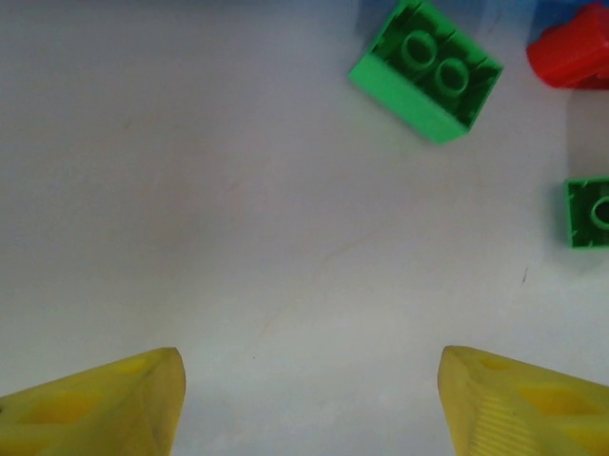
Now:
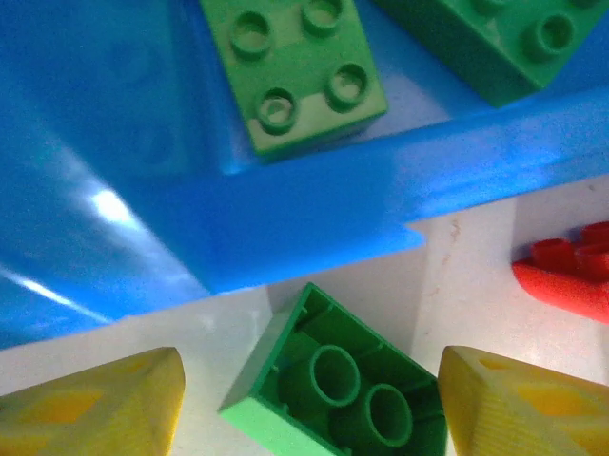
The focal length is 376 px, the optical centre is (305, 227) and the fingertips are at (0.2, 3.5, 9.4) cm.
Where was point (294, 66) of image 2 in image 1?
out of view
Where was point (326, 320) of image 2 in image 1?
[416, 19]
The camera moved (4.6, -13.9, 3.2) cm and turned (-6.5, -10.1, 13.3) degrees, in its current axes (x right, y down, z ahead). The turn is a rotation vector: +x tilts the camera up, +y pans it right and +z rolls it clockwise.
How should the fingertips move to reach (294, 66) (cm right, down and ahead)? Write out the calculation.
Match in image 1: out of view, so can't triangulate
Depth ≈ 7.7 cm
Right of the camera = (x − centre x) × depth / focal length = (294 − 305) × 7.7 / 376 = -0.2 cm
Down from the camera = (y − centre y) × depth / focal length = (66 − 227) × 7.7 / 376 = -3.3 cm
Offset = (right, down, depth) − fingertips = (-0.2, -3.3, 7.7) − (0.2, 3.5, 9.4) = (-0.4, -6.8, -1.7) cm
Would the fingertips close on that exact spot? no
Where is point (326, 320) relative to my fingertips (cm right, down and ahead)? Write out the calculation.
Match in image 1: (416, 19)
Lens distortion: small
With the camera's turn undone = (416, 19) rotated by (6.5, 10.1, -13.3) degrees = (439, -88)
Disparity in y = -88 − 320 = -408 px
Pixels from centre = -88 − 227 = -315 px
Depth = (focal length × move down − pixels from centre × move ahead) / disparity = (376 × (-13.9) − (-315) × 3.2) / (-408) = (-5226.4 − (-1008)) / (-408) = -4218.4 / (-408) = 10.3 cm
Right of the camera = (x − centre x) × depth / focal length = (326 − 305) × 10.3 / 376 = 0.6 cm
Down from the camera = (y − centre y) × depth / focal length = (320 − 227) × 10.3 / 376 = 2.5 cm
Offset = (right, down, depth) − fingertips = (0.6, 2.5, 10.3) − (0.2, 3.5, 9.4) = (0.4, -1.0, 0.9) cm
Would the fingertips close on that exact spot? maybe
